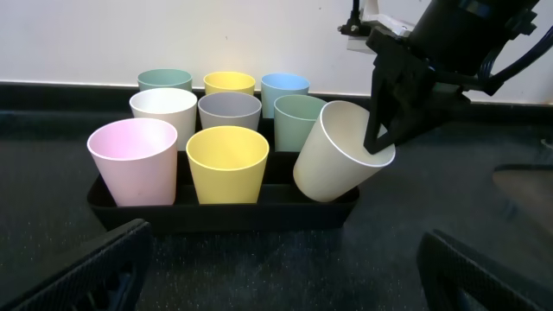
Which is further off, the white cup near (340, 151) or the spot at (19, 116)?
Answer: spot at (19, 116)
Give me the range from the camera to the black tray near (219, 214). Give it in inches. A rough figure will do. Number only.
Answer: 11
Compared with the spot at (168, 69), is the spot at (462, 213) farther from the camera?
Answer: no
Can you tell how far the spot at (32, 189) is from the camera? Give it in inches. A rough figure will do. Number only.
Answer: 13
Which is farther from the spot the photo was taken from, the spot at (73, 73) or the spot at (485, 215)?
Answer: spot at (73, 73)
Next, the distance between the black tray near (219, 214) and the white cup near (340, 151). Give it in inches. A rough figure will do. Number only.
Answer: 5
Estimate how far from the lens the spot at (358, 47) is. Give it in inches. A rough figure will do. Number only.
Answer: 10
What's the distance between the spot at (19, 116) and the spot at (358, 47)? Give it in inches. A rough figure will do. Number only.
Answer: 22
